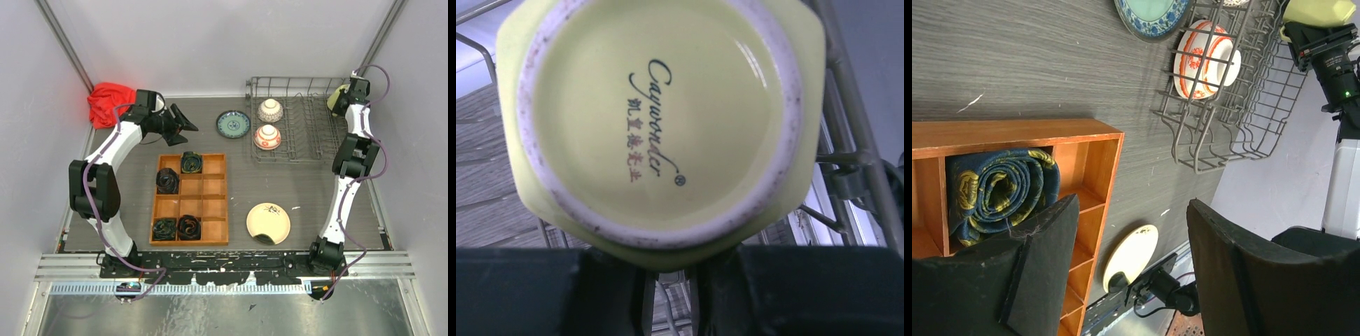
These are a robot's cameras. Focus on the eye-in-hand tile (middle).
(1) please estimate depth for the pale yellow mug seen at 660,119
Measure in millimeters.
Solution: Approximately 63 mm.
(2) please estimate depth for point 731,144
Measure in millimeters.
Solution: Approximately 64 mm.
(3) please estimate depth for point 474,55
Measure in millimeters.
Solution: Approximately 184 mm.
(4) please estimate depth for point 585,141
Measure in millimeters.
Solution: Approximately 64 mm.
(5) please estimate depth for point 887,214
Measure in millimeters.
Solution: Approximately 77 mm.
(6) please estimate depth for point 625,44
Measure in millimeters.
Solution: Approximately 61 mm.
